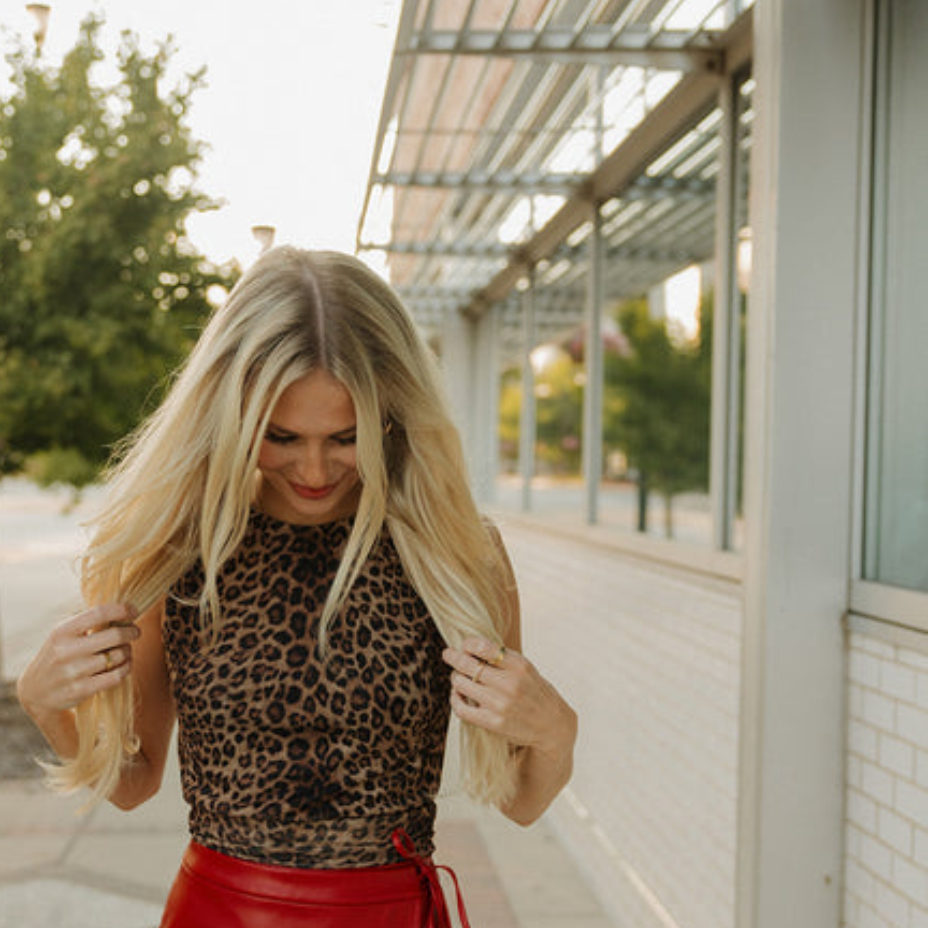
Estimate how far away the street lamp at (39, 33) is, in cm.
969.5
